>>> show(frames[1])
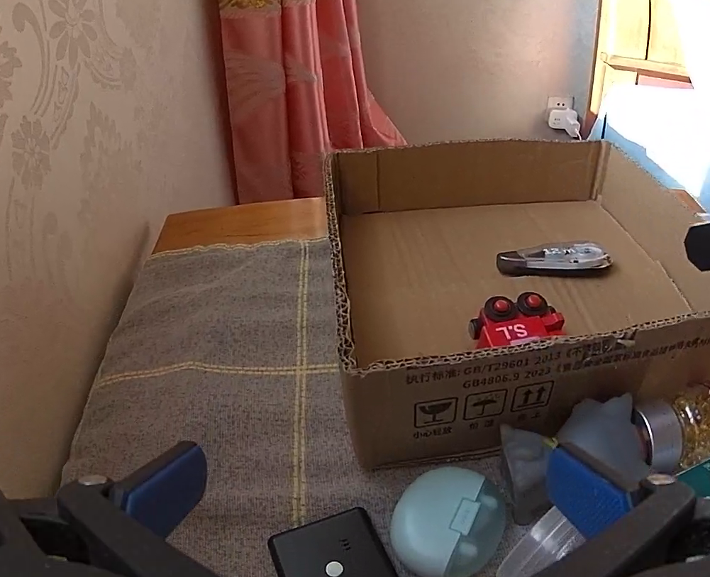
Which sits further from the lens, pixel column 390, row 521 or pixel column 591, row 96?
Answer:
pixel column 591, row 96
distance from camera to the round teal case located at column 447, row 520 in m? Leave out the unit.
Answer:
0.217
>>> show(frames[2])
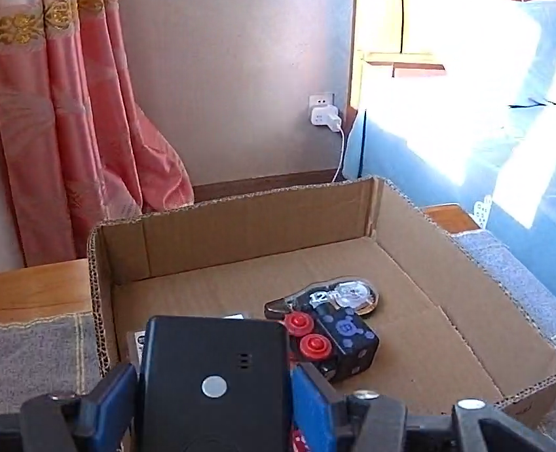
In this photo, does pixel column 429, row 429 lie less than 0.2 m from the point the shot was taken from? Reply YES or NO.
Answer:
YES.
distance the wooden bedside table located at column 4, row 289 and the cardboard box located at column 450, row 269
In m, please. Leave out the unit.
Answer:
0.377
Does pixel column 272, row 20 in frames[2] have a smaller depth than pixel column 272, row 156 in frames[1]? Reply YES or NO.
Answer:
NO.
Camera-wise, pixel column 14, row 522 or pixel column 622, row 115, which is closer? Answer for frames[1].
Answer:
pixel column 14, row 522
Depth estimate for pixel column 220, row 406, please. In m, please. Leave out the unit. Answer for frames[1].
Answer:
0.294
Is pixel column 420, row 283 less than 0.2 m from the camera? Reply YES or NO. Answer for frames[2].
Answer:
NO.
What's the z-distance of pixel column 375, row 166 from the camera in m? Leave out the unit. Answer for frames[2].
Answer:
1.355
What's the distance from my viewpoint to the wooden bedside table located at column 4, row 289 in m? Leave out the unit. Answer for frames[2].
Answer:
0.387
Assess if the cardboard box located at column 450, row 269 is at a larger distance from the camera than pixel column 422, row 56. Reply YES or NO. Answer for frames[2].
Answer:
NO.
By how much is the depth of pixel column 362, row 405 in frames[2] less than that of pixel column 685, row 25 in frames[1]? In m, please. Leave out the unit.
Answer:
0.990
